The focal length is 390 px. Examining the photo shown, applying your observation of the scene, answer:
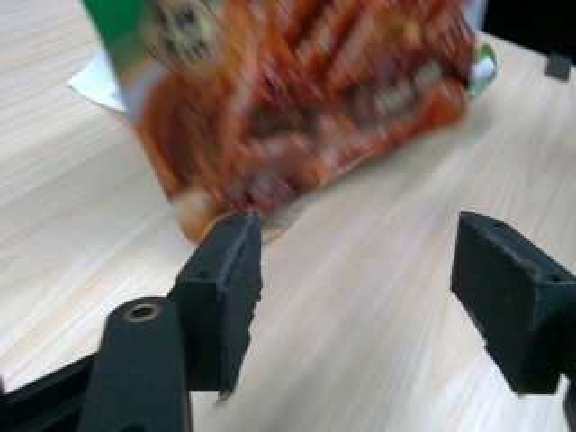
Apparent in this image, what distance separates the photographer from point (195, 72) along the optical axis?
15.5 cm

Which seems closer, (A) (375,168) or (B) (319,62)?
(B) (319,62)

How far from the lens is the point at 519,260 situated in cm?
7.2

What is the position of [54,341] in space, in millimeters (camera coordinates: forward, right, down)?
(170, -96, 52)

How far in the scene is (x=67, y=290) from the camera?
0.184 m

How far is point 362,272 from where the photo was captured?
0.195 meters

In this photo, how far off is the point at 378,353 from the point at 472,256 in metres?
0.095

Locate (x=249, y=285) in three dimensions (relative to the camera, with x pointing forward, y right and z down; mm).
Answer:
(89, -8, 16)

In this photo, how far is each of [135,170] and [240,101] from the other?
3.98 inches

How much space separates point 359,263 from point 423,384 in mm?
64

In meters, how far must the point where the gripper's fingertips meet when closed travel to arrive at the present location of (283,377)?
0.081

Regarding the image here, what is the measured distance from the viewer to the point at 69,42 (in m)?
0.318

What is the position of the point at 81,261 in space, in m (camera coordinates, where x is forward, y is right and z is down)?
(0.194, -0.097, 0.022)

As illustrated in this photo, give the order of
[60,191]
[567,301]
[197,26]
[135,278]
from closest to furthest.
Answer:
[567,301] < [197,26] < [135,278] < [60,191]

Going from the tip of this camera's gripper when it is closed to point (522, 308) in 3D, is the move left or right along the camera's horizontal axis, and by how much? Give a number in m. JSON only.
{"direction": "right", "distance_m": 0.025}

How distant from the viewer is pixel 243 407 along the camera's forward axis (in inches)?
6.09

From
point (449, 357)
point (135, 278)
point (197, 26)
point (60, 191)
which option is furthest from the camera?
point (60, 191)

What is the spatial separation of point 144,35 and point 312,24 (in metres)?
0.066

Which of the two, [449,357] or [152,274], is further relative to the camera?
[152,274]

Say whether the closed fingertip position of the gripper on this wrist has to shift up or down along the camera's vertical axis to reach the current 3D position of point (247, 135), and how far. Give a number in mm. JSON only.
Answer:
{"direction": "up", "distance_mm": 42}

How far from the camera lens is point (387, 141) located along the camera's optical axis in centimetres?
22.6

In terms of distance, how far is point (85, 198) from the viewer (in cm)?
21.8

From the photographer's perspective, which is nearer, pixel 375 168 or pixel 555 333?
pixel 555 333

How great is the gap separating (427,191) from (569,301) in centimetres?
17.3

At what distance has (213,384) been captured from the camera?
0.075 metres

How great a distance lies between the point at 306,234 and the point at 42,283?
4.90 inches

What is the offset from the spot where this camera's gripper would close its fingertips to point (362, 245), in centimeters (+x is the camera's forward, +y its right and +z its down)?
(9.4, 2.0, 0.8)
